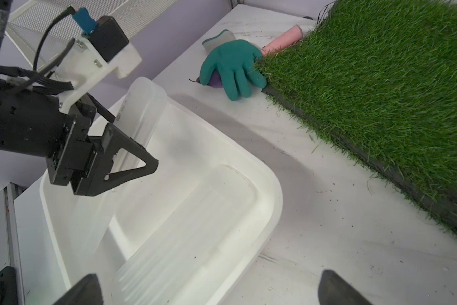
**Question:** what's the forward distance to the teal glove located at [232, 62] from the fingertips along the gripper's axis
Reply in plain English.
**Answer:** The teal glove located at [232, 62] lies ahead of the gripper tips, along the gripper axis, by 41.3 cm.

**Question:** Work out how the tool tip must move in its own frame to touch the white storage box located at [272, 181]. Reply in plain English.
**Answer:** The TCP reaches the white storage box located at [272, 181] after a tool-frame translation of 6.9 cm to the right, 4.4 cm down and 14.3 cm forward.

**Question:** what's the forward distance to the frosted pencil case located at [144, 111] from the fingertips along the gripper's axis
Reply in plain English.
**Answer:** Moving straight along its axis, the tool tip reaches the level of the frosted pencil case located at [144, 111] after 18.5 cm.

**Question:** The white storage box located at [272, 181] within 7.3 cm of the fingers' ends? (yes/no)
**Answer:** no

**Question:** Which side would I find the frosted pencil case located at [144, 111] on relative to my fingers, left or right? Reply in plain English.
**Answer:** For alignment with the frosted pencil case located at [144, 111], the direction of travel is left.

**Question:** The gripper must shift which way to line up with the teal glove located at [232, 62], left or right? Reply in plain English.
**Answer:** In the photo, the teal glove located at [232, 62] is found to the right of the gripper.

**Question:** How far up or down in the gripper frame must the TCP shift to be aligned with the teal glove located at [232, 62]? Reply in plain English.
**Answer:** In the gripper's own frame, the vertical correction needed to align with the teal glove located at [232, 62] is 4.0 cm up.

